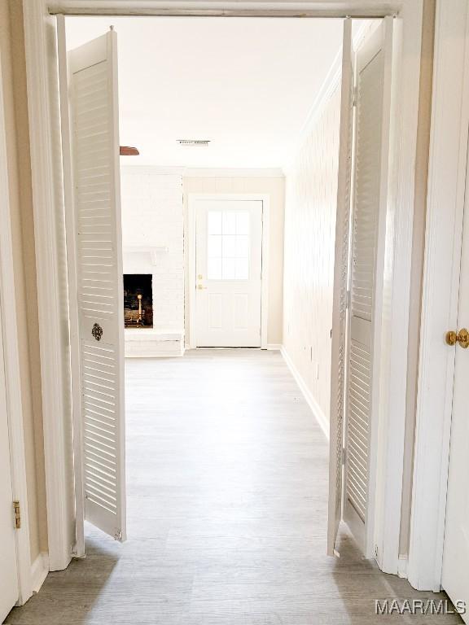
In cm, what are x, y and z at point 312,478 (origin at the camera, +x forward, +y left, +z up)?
(275, -47, -100)

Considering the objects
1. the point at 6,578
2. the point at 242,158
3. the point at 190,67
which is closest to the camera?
the point at 6,578

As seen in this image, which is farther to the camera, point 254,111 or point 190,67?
point 254,111

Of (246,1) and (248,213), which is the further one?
(248,213)

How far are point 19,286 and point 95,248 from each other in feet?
1.08

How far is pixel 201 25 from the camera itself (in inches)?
97.5

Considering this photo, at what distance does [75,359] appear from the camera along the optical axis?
1870 millimetres

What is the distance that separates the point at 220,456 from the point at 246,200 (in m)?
4.21

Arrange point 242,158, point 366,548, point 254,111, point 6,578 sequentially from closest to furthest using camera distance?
point 6,578
point 366,548
point 254,111
point 242,158

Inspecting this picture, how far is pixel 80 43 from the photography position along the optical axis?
2852 millimetres

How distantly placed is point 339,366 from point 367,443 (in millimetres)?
343

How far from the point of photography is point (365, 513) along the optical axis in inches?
76.2

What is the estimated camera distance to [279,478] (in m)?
2.76

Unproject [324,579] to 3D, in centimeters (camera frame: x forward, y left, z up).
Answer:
(186, -37, -109)

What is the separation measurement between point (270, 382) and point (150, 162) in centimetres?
330

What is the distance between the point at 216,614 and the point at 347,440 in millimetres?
902

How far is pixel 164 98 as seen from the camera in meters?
3.60

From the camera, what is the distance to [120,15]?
5.72 feet

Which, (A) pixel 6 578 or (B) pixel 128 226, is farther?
(B) pixel 128 226

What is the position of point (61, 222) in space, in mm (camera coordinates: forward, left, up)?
(1838, 698, 363)

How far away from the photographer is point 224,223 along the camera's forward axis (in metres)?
6.45

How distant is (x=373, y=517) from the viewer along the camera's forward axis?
191 cm

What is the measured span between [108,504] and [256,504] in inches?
32.8
